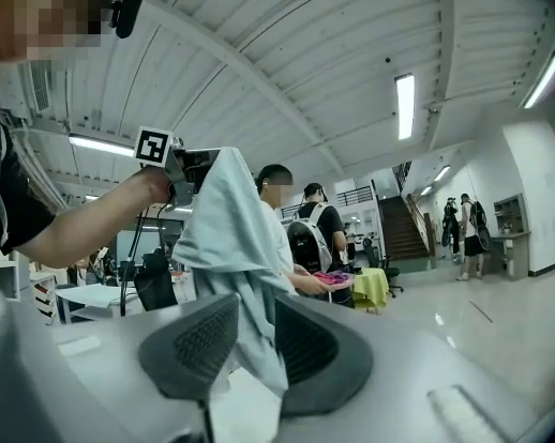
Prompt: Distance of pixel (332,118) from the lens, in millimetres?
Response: 2099 millimetres

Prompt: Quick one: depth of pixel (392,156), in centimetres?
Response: 313.6 centimetres

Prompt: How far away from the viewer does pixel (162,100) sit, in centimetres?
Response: 131.1 centimetres

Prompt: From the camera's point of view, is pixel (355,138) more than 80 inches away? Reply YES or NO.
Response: YES

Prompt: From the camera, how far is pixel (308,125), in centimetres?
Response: 206.2 centimetres

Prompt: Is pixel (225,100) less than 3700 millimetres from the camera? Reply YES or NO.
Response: YES

